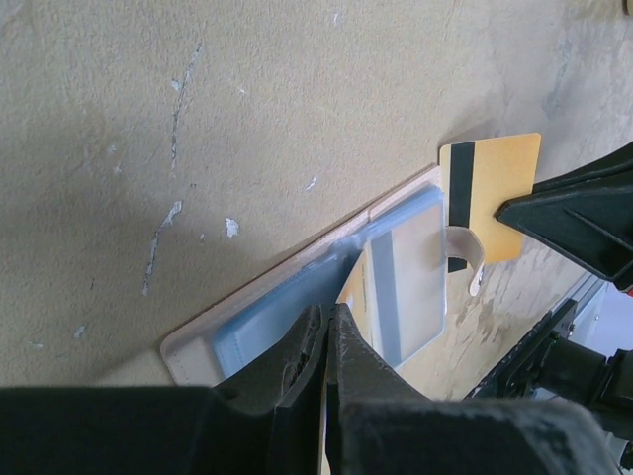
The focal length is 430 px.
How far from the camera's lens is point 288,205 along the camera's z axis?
0.161 meters

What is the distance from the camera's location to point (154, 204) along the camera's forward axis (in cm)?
12.7

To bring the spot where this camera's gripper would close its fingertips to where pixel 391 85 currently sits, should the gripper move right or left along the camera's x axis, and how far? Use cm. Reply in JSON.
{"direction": "right", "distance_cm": 2.7}

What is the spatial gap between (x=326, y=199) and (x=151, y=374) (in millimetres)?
89

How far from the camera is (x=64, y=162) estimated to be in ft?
0.357

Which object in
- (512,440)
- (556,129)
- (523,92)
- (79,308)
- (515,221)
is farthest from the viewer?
(556,129)

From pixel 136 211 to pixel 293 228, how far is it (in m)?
0.059

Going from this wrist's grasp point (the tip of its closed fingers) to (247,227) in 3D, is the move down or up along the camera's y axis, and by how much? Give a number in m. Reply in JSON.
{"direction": "up", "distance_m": 0.030}

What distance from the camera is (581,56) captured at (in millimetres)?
311

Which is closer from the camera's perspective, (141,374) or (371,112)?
(141,374)

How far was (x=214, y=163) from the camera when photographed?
0.445 ft

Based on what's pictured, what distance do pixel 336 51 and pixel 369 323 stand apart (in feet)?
0.407

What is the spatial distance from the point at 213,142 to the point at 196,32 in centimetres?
3.1

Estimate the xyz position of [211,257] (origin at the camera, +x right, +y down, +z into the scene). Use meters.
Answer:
(-0.035, 0.007, 0.145)

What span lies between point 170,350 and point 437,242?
0.470ft

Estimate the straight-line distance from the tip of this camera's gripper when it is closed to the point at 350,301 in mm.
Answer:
46

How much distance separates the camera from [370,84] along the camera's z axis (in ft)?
0.557

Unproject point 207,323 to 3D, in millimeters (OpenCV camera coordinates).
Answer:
(-38, 30, 152)

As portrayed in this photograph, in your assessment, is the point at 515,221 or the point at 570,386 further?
the point at 570,386

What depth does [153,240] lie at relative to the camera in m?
0.130

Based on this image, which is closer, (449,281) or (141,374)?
(141,374)

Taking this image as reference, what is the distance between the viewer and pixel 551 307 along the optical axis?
48.2 cm

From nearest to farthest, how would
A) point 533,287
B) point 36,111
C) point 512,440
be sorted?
1. point 512,440
2. point 36,111
3. point 533,287

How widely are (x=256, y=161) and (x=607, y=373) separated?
1.481 ft

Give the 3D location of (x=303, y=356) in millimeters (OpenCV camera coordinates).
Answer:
(-3, 26, 94)

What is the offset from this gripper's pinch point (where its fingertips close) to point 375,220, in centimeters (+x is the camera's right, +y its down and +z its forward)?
(2.3, -3.4, 4.6)

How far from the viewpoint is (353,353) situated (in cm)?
9.4
